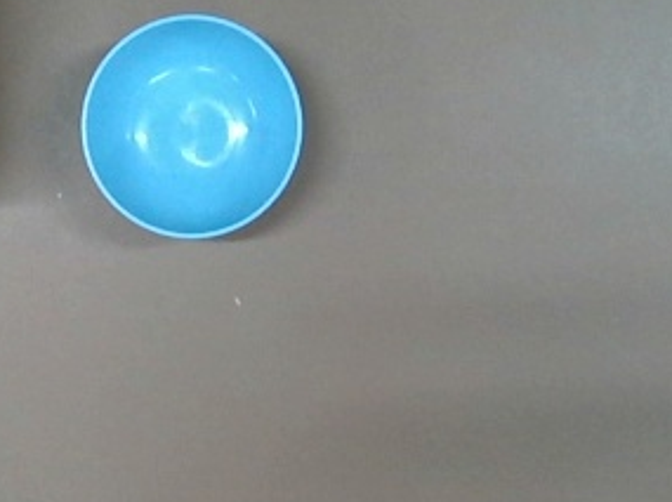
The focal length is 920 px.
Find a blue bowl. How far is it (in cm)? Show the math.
Location: (192, 102)
Endpoints: (192, 15), (192, 236)
Apparent size = 236 - 15 = 221 px
Actual size: about 13.7 cm
Distance = focal length * actual size / apparent size = 920 * 13.7 / 221 = 57.0 cm
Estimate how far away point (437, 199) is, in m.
0.61
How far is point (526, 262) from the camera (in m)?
0.61
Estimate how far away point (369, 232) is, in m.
0.61
